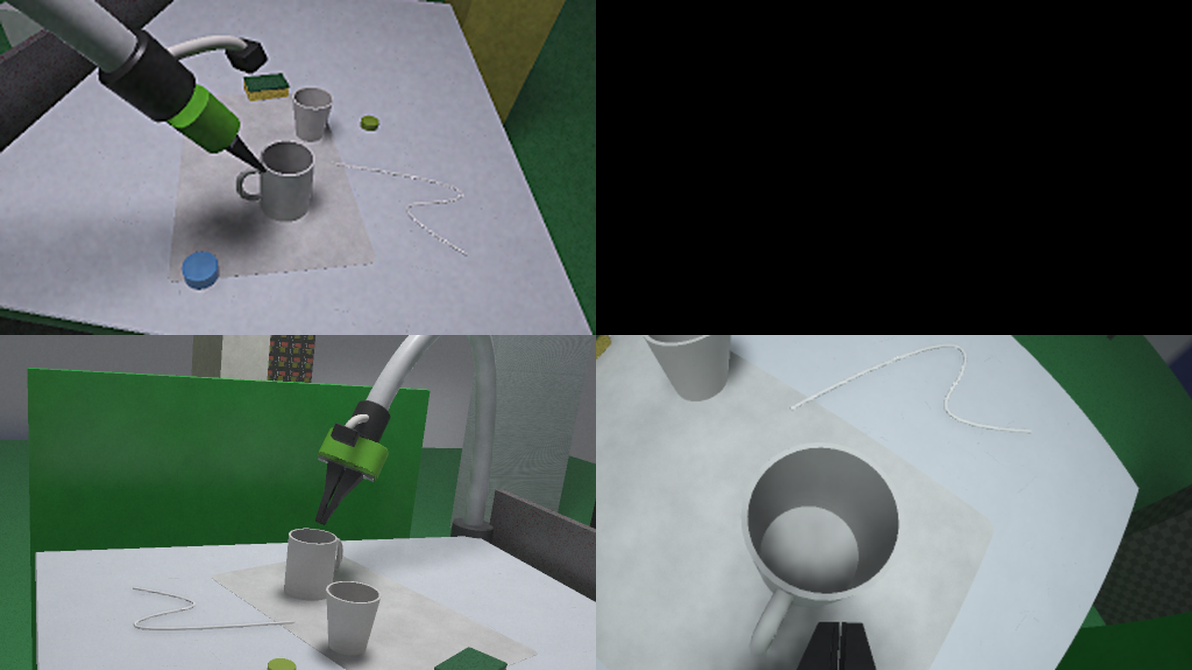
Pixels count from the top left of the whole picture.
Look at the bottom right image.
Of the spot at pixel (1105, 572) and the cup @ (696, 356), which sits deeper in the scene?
The spot at pixel (1105, 572).

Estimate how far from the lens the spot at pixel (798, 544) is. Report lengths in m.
0.229 m.

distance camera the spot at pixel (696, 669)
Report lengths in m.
0.178 m.

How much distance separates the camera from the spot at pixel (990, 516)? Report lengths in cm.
29.6 cm.

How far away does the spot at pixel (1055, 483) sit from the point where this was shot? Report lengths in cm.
34.1 cm.

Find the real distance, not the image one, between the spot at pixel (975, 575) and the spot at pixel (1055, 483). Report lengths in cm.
15.5 cm.

